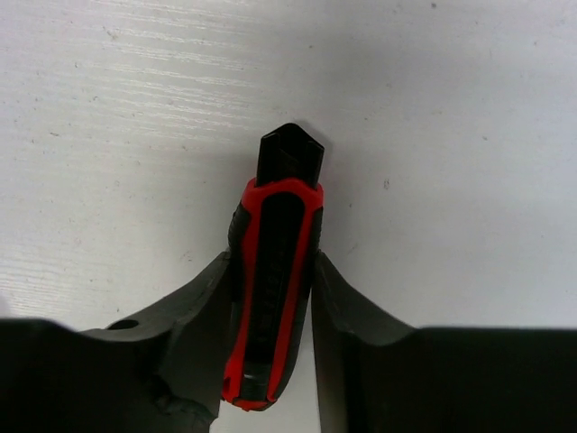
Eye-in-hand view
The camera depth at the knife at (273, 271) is 12.7 centimetres.
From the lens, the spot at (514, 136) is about 11.9 centimetres away.
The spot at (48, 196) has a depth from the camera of 13.3 centimetres.
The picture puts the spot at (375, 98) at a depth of 11.2 centimetres.
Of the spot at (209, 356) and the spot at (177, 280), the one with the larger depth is the spot at (177, 280).
